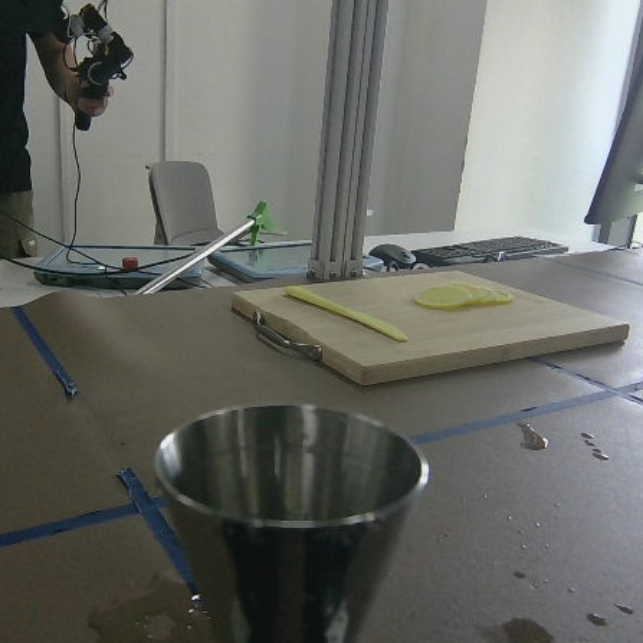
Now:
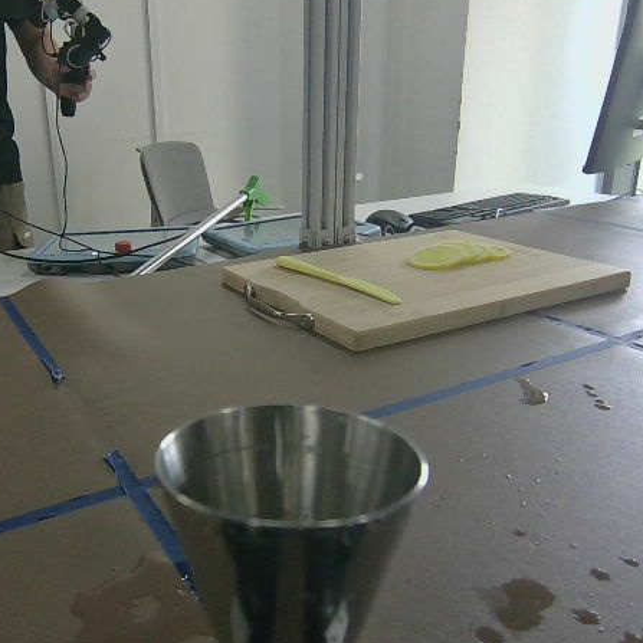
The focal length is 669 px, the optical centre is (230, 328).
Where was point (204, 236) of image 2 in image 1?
[210, 258]
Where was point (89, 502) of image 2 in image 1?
[104, 518]
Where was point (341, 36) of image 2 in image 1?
[362, 77]
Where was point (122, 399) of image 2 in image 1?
[135, 417]
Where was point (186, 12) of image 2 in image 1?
[203, 36]
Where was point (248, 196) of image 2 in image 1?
[255, 221]
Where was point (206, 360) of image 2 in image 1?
[216, 384]
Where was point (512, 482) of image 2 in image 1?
[513, 525]
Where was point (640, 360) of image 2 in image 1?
[637, 412]
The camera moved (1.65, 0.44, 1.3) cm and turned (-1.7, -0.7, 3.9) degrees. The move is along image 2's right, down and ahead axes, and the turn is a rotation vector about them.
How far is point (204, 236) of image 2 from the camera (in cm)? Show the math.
Same point in image 1: (210, 258)
Lens distortion: small
Corrected for the turn = (210, 258) rotated by (1.7, 0.7, -3.9) degrees = (213, 239)
Shift in x = 213 - 204 = 9 px, too small to triangulate
Estimated depth ~ 132.2 cm
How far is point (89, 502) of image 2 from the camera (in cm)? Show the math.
Same point in image 1: (104, 518)
Lens distortion: small
Corrected for the turn = (104, 518) rotated by (1.7, 0.7, -3.9) degrees = (126, 504)
Shift in x = 126 - 89 = 37 px
Pixels from centre = 126 - 230 = -104 px
Depth = (focal length * move right - pixels from centre * move ahead) / shift = (669 * 1.65 - (-104) * 1.3) / 37 = (1103.85 - (-135.2)) / 37 = 1239.05 / 37 = 33.5 cm
